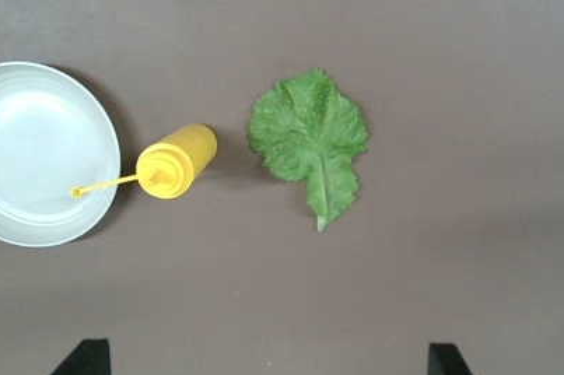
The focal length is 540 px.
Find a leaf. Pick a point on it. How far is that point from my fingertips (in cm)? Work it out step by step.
Where the fingertips would meet: pixel (274, 356), depth: about 16.4 cm
Leaf: pixel (308, 132), depth: about 56.7 cm
Ahead = object depth - fingertip depth = 56.7 - 16.4 = 40.3 cm
Right of the fingertips: about 0.9 cm
Down from the fingertips: about -8.8 cm
Distance = sqrt(ahead^2 + right^2 + down^2) = sqrt(40.3^2 + 0.9^2 + (-8.8)^2) = 41.3 cm
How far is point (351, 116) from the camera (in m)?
0.56
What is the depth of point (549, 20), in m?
0.56
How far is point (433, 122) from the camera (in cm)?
58.0
